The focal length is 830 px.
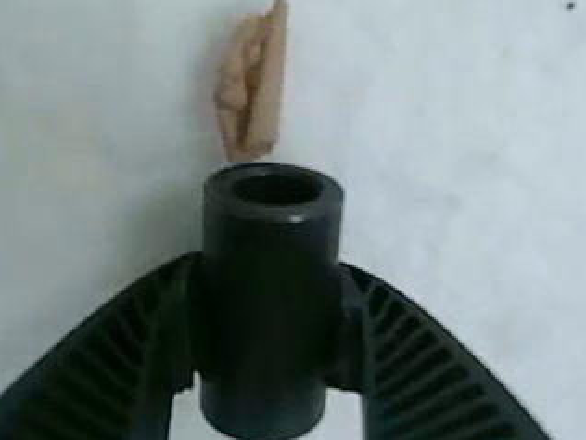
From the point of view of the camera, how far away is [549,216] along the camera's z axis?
127mm

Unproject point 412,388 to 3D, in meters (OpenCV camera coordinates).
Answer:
(0.014, 0.020, 0.101)

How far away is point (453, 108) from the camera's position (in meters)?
0.122

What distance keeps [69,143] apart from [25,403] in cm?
3.8

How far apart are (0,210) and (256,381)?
0.143ft

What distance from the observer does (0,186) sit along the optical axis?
0.119 meters

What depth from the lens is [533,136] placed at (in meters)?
0.124

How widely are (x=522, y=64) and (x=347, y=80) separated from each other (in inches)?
1.02

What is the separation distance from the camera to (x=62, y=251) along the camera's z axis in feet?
0.400

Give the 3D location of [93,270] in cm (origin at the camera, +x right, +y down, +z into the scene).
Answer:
(-2.9, 0.7, 12.3)

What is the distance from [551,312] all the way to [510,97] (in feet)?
0.114

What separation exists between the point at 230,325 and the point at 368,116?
0.036m

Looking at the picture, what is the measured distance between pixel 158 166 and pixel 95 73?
0.015 meters

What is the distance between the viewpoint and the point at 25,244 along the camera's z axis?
12.1 centimetres

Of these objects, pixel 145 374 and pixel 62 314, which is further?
pixel 62 314

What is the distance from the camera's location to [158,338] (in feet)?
0.354

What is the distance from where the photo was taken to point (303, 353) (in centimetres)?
11.5

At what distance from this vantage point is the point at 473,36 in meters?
0.119

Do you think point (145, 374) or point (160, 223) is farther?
point (160, 223)

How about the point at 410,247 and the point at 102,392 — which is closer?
the point at 102,392

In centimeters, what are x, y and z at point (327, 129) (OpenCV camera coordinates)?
(0.5, -1.3, 12.1)
